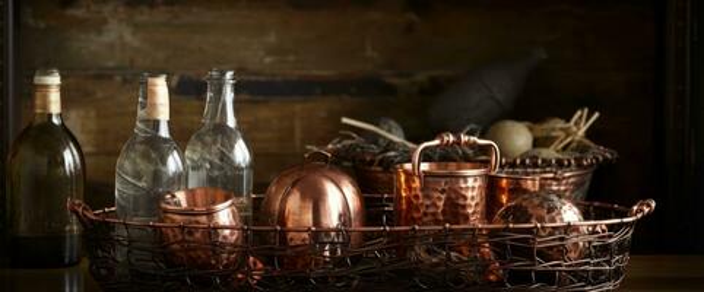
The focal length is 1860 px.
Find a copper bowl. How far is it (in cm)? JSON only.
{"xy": [536, 184], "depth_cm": 267.4}
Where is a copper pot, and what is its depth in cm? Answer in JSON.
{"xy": [446, 202], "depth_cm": 254.0}
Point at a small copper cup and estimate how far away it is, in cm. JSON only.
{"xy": [202, 238], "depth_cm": 249.6}
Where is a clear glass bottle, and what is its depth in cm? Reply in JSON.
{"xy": [44, 184], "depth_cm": 296.1}
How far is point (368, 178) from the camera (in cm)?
321.0
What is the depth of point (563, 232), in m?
2.507
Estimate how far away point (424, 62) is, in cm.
360.9
